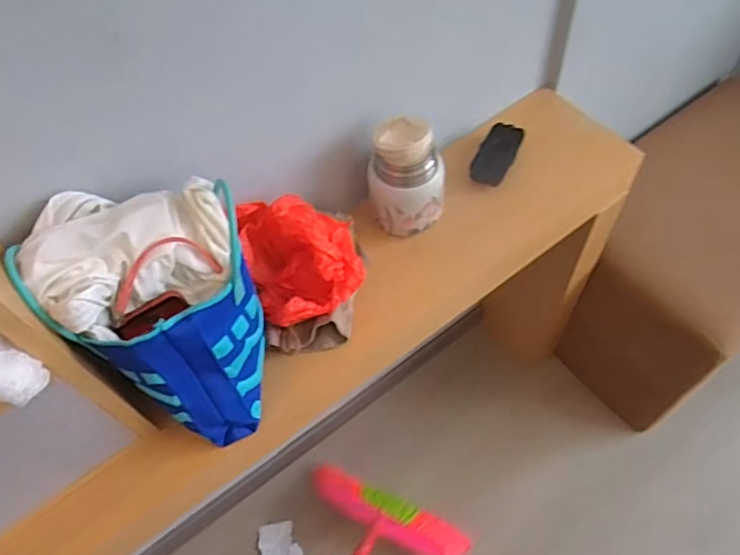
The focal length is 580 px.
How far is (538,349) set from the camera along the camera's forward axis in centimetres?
137.2

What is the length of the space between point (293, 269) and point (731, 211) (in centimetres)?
97.0

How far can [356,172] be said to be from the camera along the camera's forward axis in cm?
76.5

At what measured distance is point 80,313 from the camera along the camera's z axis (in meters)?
0.481

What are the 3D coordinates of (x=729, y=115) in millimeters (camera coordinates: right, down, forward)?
(735, -330, 1183)

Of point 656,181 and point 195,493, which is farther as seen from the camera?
point 656,181

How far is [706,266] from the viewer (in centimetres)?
120.0

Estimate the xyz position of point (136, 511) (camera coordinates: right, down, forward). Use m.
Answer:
(-0.267, 0.266, 0.660)

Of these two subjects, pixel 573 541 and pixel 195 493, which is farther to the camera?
pixel 573 541

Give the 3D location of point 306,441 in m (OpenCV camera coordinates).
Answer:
(-0.145, 0.376, 1.328)

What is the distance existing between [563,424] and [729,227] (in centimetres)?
55.2

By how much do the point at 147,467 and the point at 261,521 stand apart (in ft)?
2.261

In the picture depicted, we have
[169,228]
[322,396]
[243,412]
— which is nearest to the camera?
[169,228]

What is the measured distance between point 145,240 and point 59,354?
0.123 meters

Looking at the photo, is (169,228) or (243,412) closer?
(169,228)

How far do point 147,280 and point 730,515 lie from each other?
1.369 meters

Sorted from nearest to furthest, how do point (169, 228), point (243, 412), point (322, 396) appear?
point (169, 228) → point (243, 412) → point (322, 396)

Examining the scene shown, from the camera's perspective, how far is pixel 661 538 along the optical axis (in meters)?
1.278

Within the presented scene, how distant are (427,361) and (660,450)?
560 millimetres

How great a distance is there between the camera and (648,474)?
131.3cm

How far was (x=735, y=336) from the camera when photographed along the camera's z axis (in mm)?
1177

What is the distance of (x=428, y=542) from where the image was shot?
1.189 metres

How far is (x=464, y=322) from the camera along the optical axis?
1.383 m
